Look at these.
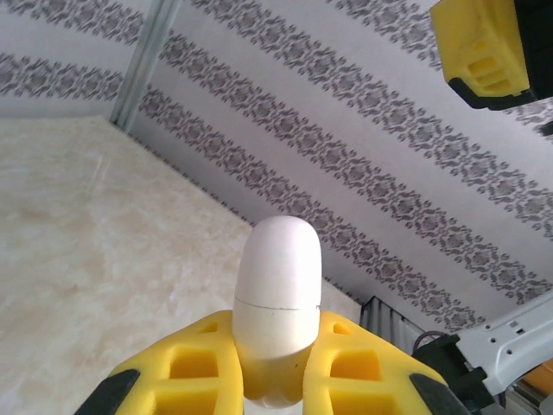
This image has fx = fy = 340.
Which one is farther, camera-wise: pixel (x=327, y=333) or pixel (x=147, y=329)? pixel (x=147, y=329)
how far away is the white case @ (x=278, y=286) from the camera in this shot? roughly 7.4 centimeters
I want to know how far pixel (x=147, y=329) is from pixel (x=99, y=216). roughly 20.1 centimeters
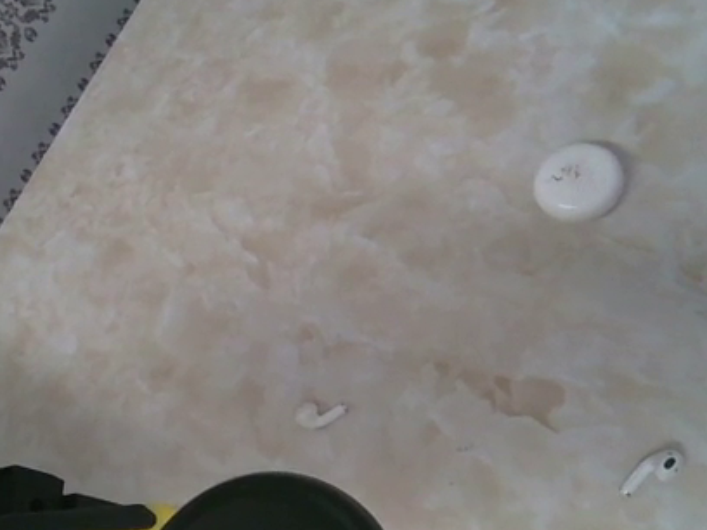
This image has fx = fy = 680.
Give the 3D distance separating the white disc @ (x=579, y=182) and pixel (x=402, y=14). roughly 22.4 centimeters
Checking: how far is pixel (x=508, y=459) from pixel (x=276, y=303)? roughly 18.9 centimeters
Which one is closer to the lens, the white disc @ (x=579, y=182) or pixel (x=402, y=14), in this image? the white disc @ (x=579, y=182)
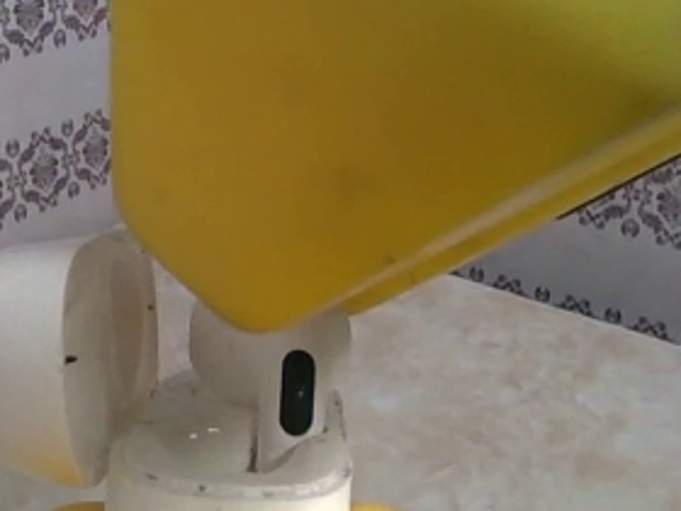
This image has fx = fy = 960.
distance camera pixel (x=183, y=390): roughly 8.3 centimeters
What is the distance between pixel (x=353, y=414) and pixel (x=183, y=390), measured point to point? roughly 53.5 centimeters
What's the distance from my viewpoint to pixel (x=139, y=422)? roughly 7.9 centimeters
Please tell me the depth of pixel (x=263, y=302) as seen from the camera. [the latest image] roughly 6.4 centimeters
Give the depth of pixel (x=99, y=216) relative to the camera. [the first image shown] roughly 49.8 centimeters
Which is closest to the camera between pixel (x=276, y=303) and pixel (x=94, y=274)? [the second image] pixel (x=276, y=303)
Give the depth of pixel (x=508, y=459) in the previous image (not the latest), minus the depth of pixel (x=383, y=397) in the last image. -25.8 centimeters
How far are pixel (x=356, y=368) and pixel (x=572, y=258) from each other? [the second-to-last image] roughly 14.4 centimeters
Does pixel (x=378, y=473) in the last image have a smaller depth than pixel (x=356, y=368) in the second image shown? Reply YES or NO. NO
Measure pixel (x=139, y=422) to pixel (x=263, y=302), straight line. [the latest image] roughly 2.1 centimeters
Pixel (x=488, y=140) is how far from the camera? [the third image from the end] roughly 61.2 centimeters
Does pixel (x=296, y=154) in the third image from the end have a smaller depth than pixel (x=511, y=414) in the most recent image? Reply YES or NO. NO
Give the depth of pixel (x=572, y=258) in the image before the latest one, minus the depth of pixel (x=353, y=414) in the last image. -20.1 centimeters
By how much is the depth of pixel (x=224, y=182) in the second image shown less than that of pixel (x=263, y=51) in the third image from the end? 15.2 centimeters
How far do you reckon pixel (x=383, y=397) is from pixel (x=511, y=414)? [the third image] roughly 8.0 centimeters
